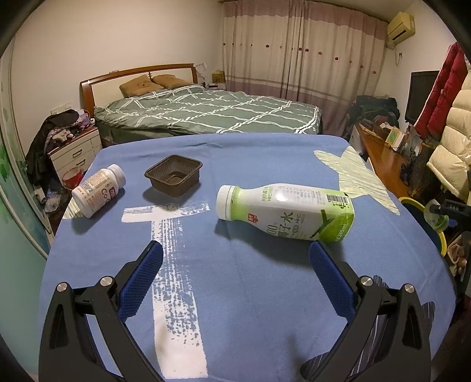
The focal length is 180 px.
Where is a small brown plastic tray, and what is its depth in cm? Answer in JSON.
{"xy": [174, 175], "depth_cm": 27.8}
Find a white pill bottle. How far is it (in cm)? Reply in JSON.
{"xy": [95, 191], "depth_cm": 18.9}
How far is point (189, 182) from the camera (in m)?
0.247
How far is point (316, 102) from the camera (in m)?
2.408
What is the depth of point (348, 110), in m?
1.839
